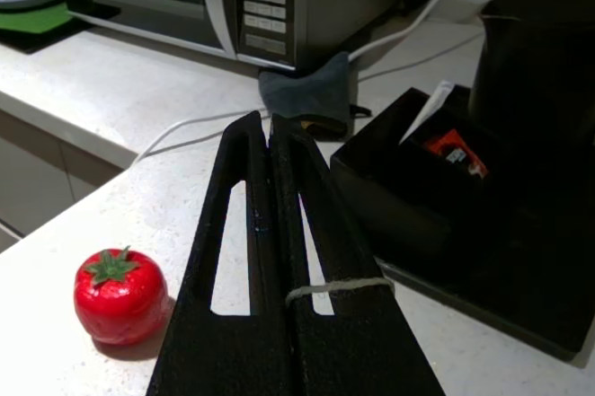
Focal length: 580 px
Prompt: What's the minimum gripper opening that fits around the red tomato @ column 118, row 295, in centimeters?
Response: 7.4

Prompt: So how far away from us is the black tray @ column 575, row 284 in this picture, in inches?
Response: 19.3

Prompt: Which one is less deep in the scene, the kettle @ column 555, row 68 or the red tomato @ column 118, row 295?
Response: red tomato

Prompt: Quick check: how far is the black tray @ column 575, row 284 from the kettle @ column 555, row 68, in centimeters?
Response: 19.9

